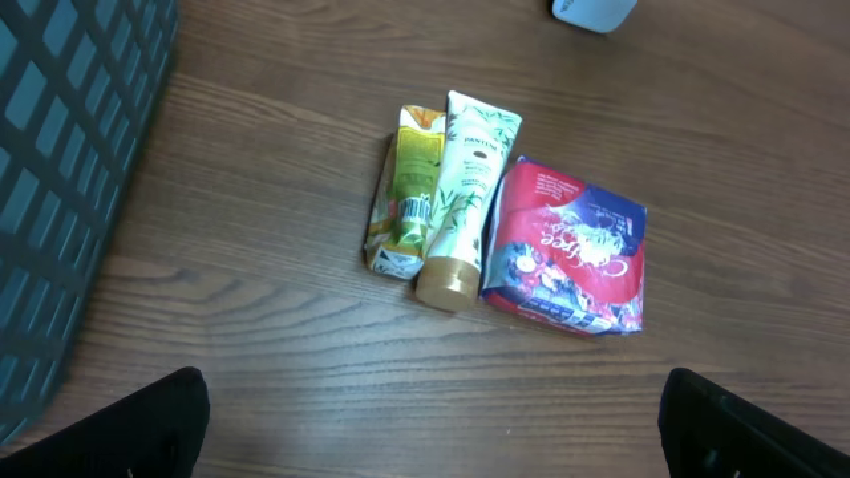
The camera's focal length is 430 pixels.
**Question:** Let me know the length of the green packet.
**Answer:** 13.8 cm

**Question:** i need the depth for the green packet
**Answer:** 31.3 cm

